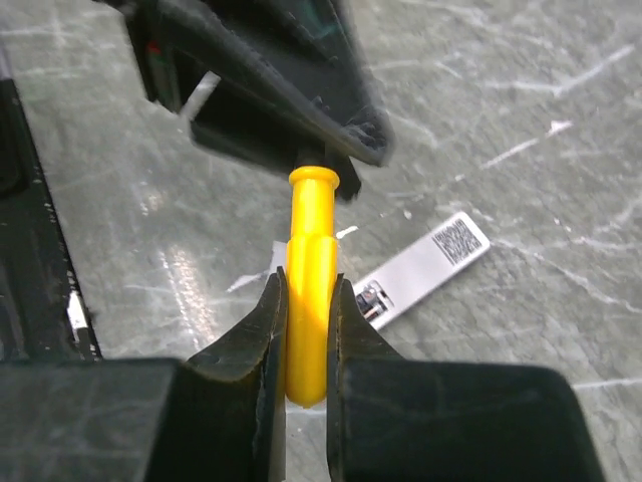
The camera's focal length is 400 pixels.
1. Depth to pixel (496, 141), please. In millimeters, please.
340 mm
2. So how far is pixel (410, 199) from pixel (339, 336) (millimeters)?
248 mm
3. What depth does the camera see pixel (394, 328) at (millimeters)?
292 mm
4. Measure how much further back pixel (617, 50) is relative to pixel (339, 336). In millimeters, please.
280 mm
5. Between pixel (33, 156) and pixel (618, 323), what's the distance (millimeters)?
491 mm
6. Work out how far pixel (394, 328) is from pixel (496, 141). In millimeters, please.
186 mm
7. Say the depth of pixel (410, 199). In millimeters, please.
324 mm
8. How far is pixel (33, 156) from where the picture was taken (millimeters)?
335 mm
